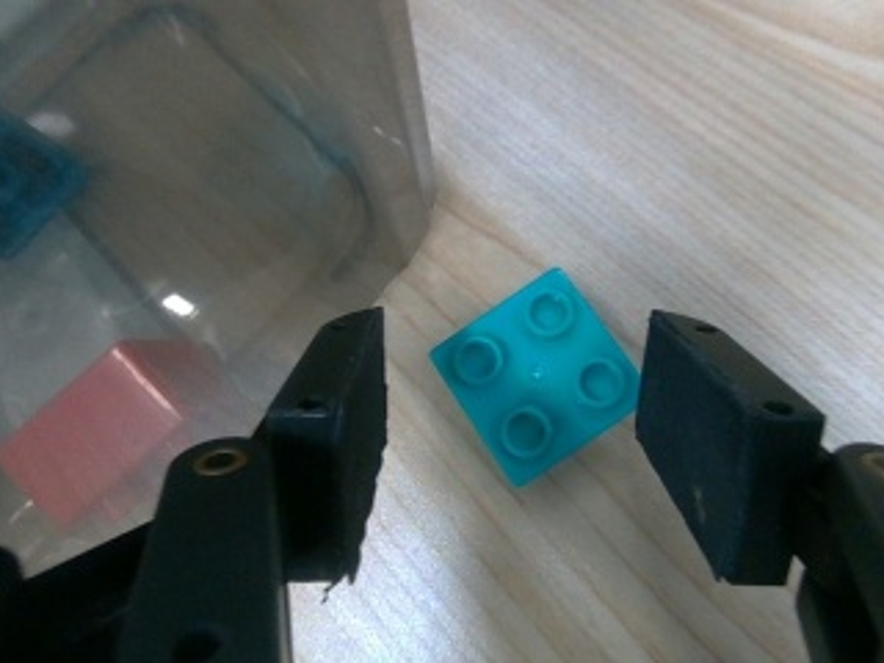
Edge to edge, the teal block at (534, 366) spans 3 cm.
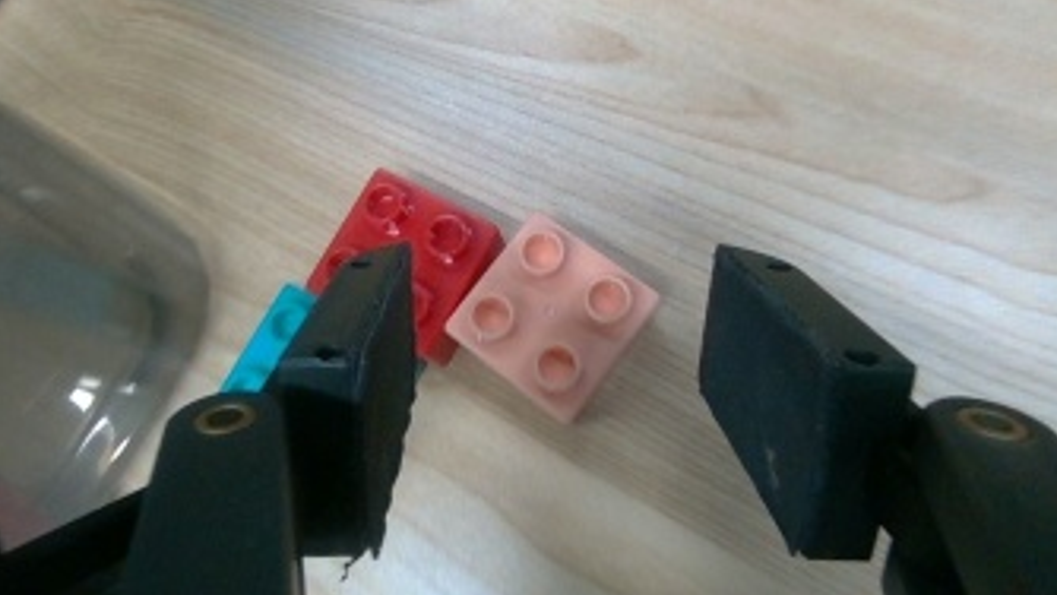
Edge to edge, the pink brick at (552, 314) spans 3 cm.
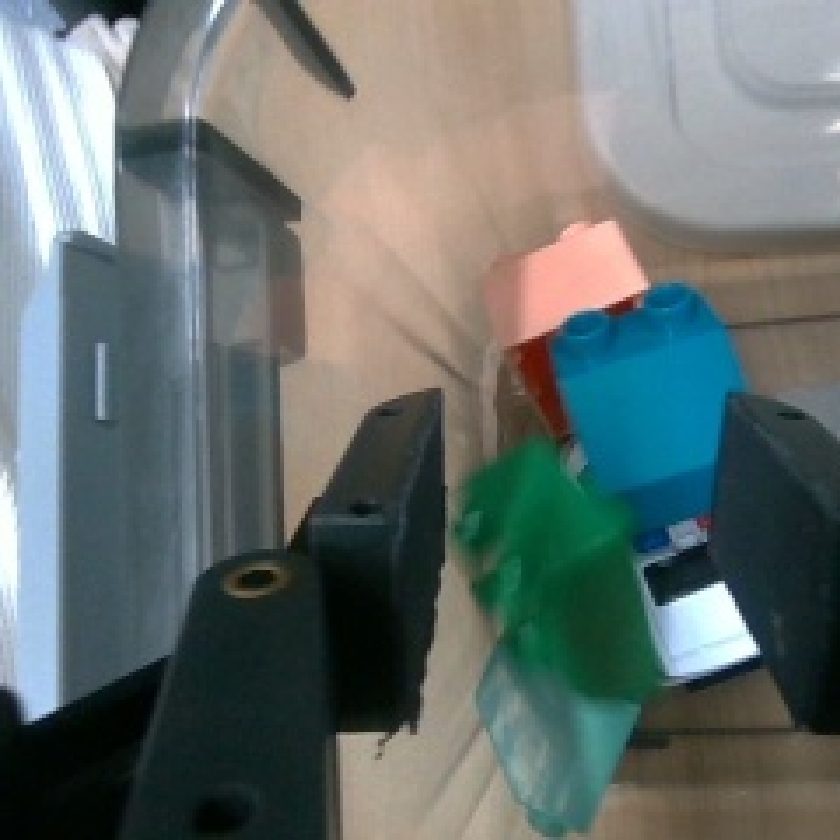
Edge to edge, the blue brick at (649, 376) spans 3 cm.
